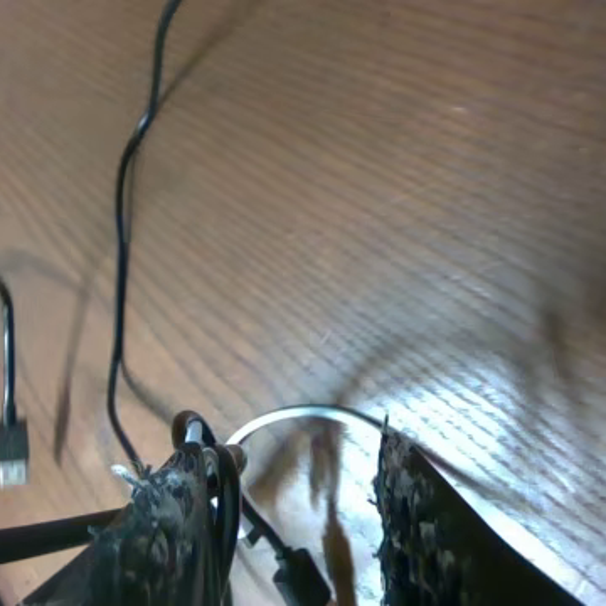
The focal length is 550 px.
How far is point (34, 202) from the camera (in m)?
0.28
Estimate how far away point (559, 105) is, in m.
0.13
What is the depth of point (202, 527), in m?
0.09
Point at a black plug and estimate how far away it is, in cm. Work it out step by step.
Position in the image: (10, 435)
Opposite edges: (10, 425), (15, 486)
Size in pixels = √((15 − 10)² + (486 − 425)²) = 61 px
Actual size ≈ 3.3 cm
Distance = focal length × actual size ÷ size in pixels = 550 × 3.3 ÷ 61 = 29.8 cm
